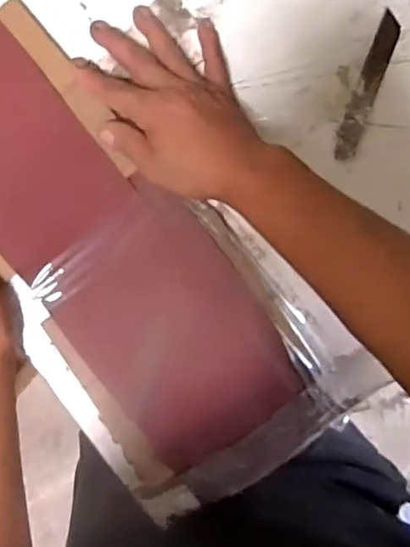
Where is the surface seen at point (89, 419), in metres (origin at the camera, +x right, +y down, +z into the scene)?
(-0.096, 0.117, 0.455)

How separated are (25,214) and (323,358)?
0.256 meters

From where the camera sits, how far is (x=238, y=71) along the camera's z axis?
44.2 cm

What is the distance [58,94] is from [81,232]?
0.106 metres

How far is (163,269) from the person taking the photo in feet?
1.457

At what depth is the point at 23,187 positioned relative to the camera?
421 millimetres

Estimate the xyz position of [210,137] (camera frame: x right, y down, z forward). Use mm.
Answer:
(0, -91, 380)

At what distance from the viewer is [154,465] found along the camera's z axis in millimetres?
464

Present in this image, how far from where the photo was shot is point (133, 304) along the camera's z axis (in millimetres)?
445

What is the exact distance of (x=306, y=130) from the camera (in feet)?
1.474

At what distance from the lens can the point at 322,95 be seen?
446mm

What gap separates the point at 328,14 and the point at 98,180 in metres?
0.211

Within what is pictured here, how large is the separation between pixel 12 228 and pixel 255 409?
23.7 cm

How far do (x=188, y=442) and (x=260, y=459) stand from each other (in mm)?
60

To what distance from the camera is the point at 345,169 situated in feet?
1.508

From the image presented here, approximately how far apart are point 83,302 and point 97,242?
0.161 ft

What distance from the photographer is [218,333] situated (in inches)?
17.85

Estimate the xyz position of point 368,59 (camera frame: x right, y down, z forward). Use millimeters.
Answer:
(116, -161, 449)
